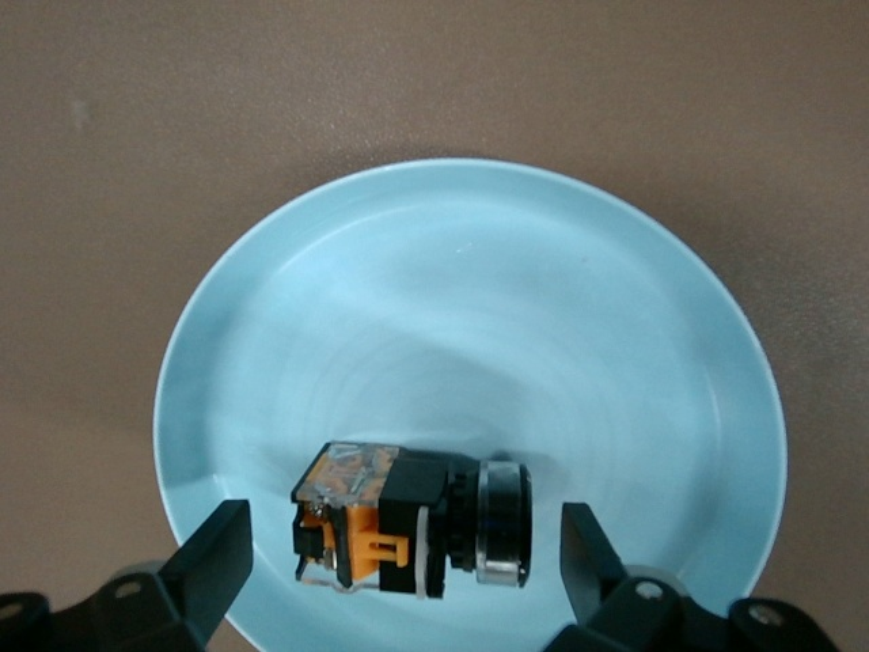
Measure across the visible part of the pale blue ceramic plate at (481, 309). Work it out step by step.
True size ~ 17.8 cm
Edges: (156, 406), (778, 406)
Size in the image = 778 - 156 = 622 px
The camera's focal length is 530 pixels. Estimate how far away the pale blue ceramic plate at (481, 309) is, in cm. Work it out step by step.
Distance from the camera = focal length * true size / size in the image = 530 * 17.8 / 622 = 15.2 cm
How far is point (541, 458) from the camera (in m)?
0.17
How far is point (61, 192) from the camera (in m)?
0.17
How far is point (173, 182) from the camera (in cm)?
16.2
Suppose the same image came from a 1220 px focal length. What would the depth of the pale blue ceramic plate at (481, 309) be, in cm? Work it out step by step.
Distance from the camera = focal length * true size / size in the image = 1220 * 17.8 / 622 = 34.9 cm
